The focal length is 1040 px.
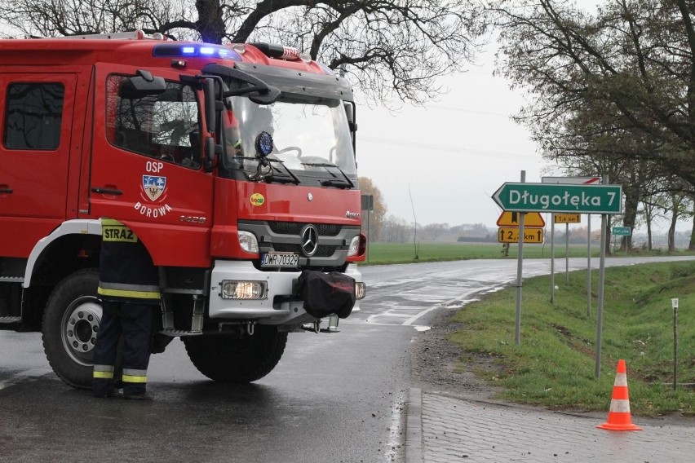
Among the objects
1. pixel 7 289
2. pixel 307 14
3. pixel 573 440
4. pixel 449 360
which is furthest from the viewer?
pixel 307 14

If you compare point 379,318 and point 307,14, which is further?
point 307,14

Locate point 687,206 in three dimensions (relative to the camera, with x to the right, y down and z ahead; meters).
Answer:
(24.88, -1.82, 76.38)

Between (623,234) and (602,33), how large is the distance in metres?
38.0

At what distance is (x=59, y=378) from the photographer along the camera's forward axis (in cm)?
946

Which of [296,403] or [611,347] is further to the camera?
[611,347]

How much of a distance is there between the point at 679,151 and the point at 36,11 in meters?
17.7

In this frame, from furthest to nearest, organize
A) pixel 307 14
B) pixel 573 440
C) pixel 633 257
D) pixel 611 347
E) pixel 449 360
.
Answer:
pixel 633 257
pixel 307 14
pixel 611 347
pixel 449 360
pixel 573 440

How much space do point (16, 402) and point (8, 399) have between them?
180mm

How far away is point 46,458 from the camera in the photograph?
21.6 feet

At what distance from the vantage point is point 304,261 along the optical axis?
9312mm

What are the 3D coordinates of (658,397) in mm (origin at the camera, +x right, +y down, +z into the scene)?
(3303, 1762, 11070)

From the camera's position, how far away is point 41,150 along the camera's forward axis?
930 cm

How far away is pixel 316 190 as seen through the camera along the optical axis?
30.8ft

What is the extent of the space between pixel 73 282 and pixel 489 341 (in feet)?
23.6

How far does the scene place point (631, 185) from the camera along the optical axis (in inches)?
1297

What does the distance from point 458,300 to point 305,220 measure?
1584 centimetres

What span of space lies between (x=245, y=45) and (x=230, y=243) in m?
2.00

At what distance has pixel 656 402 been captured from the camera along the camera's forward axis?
1078cm

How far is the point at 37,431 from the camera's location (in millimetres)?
7398

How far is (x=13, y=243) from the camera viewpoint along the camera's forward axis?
31.0 feet

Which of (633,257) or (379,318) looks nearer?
(379,318)

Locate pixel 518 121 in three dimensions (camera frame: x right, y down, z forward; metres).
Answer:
(5.03, -3.23, 30.69)
